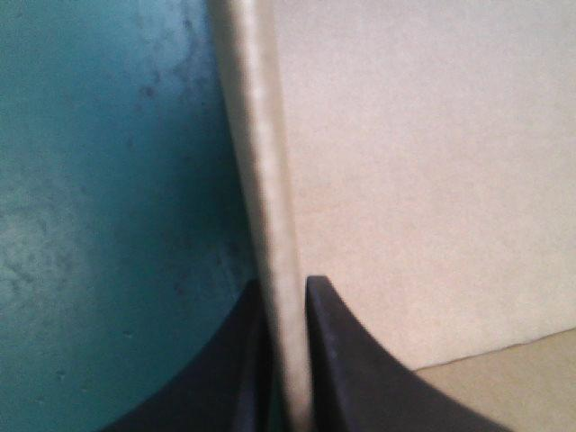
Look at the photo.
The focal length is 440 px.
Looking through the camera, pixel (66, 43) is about 15.1 centimetres away.
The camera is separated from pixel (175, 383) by 7.2 centimetres.
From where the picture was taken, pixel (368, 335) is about 8.7 centimetres away.
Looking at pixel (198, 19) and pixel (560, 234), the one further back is pixel (560, 234).
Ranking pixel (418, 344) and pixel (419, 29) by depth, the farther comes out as pixel (418, 344).
